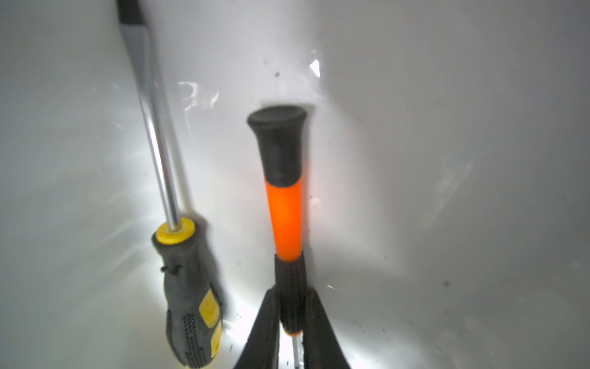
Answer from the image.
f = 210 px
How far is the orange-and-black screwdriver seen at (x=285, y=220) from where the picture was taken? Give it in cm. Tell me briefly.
Maybe 7 cm.
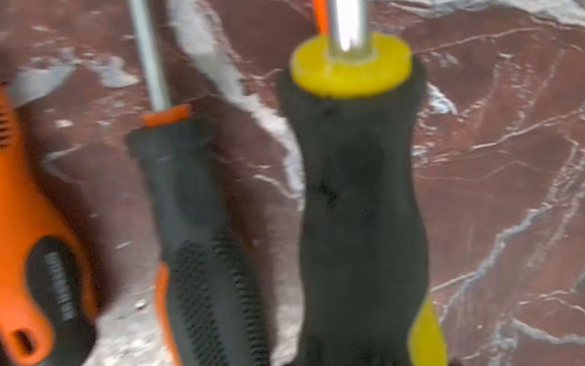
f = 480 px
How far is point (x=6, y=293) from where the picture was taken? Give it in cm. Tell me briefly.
Maybe 15 cm.
